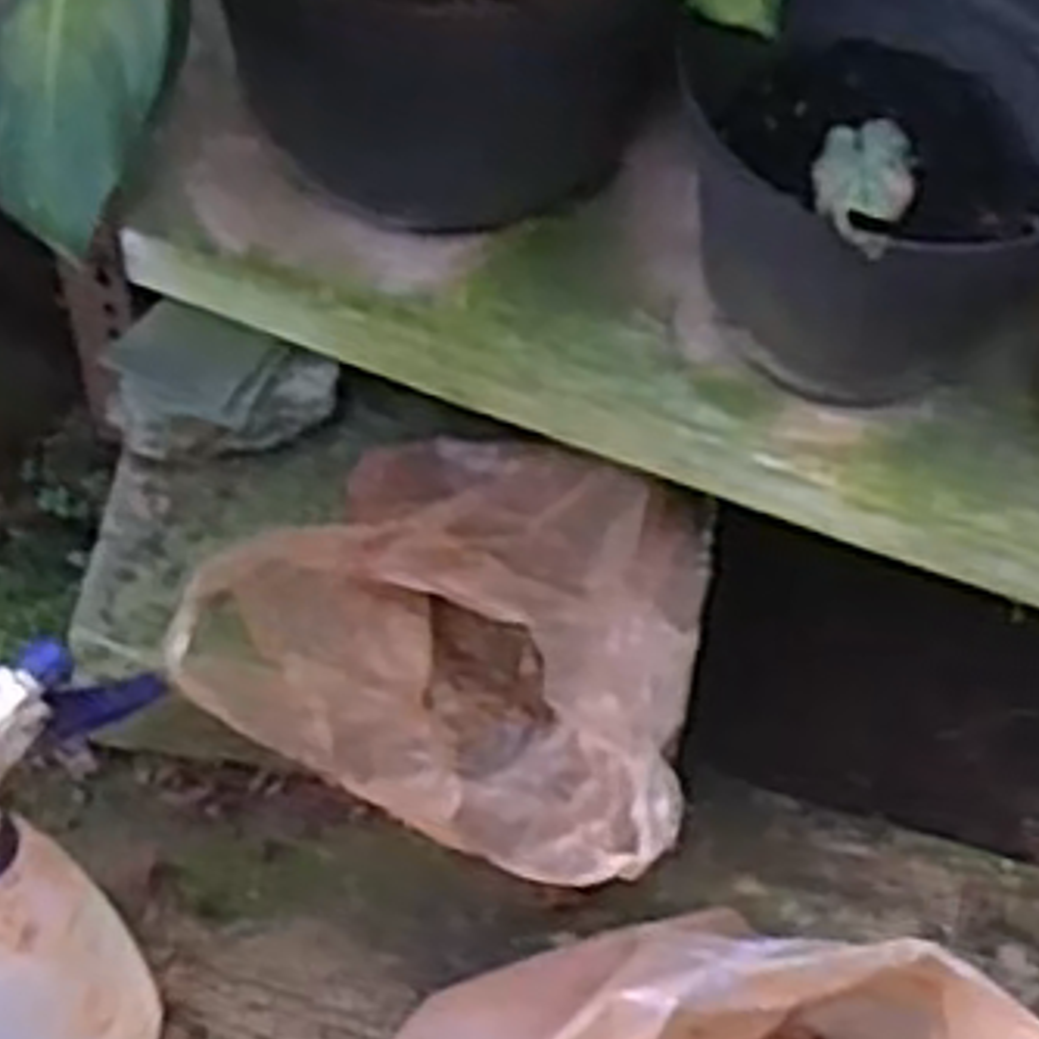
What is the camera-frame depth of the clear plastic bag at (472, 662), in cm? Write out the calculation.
Edge pixels: (164, 656), (698, 656)
True size across the view ~ 21.6 cm
Apparent size = 698 - 164 = 534 px
Focal length ~ 1900 px
Depth = focal length * true size / apparent size = 1900 * 21.6 / 534 = 76.9 cm
